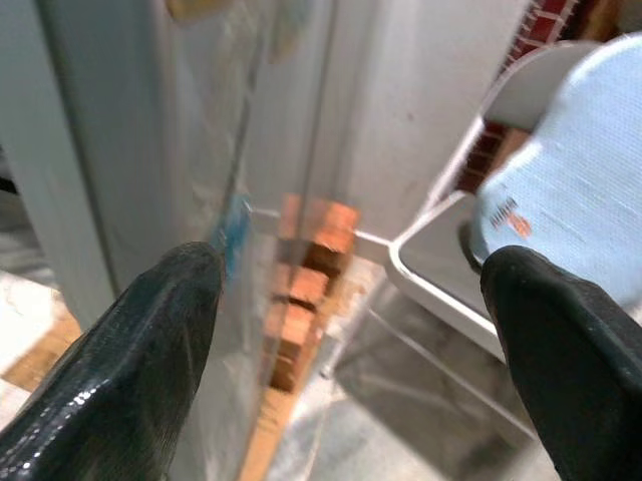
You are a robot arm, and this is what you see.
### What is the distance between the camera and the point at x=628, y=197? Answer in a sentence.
The point at x=628, y=197 sits about 25.1in away.

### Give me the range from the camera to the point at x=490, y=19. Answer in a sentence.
It's about 33.3in away.

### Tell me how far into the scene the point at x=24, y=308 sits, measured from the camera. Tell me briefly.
Looks like 38.3in.

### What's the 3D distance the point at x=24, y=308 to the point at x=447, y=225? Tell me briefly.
Roughly 39.7in in a straight line.

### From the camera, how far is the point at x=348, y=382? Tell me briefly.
Approximately 37.6in.

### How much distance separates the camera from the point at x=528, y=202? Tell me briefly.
Somewhere near 27.0in.

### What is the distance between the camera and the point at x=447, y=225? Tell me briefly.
Maybe 31.9in.

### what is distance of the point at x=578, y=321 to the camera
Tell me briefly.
About 2.6in.

